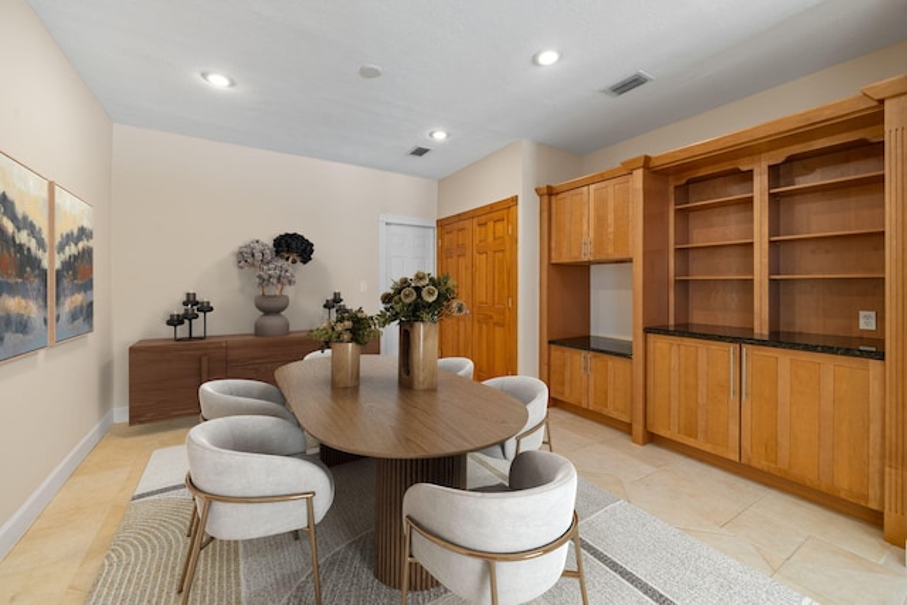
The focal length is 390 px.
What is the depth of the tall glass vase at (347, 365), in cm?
202.3
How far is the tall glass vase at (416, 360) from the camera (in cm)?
199.0
